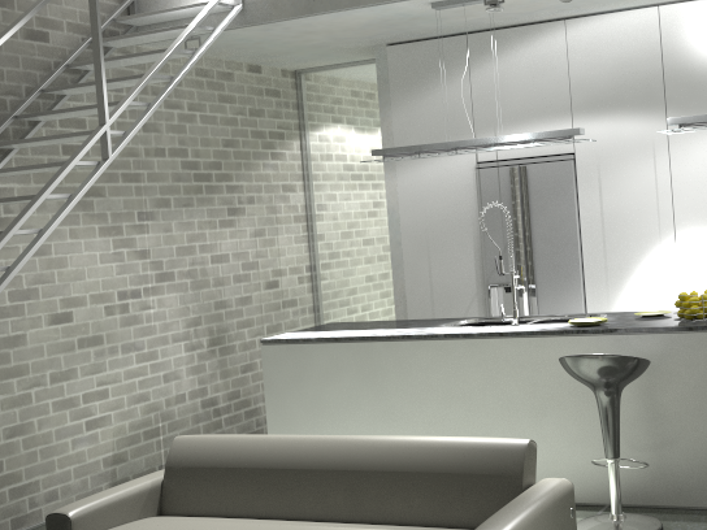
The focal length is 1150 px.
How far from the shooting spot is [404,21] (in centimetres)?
783

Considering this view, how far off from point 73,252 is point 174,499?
2.49 m

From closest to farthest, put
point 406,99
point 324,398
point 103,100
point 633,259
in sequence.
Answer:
point 103,100 → point 324,398 → point 633,259 → point 406,99

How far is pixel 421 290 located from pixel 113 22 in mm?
2952

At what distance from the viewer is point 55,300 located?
7.25 metres

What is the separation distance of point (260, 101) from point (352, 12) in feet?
7.20

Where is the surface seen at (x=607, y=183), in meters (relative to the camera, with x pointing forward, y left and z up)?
(8.02, -1.79, 0.57)

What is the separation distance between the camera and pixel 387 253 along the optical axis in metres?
9.61

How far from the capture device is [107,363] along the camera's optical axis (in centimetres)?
763

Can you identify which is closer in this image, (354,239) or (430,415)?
(430,415)

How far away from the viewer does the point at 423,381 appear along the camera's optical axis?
22.0 ft

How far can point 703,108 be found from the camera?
767 cm

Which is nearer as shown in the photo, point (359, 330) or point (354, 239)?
point (359, 330)

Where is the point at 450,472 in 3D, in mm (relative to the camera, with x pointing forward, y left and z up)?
(4786, -403, -860)

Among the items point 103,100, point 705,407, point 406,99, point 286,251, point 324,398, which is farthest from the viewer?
point 286,251

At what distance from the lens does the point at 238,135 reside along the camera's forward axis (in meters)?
9.10

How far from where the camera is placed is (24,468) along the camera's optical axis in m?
6.95

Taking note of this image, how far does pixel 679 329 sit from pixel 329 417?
7.25 ft

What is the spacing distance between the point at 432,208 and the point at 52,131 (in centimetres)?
285

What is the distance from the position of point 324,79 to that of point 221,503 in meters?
5.23

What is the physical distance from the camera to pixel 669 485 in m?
6.06

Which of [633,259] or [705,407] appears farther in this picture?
[633,259]

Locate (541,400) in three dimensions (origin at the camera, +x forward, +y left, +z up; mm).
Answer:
(6371, -1045, -755)
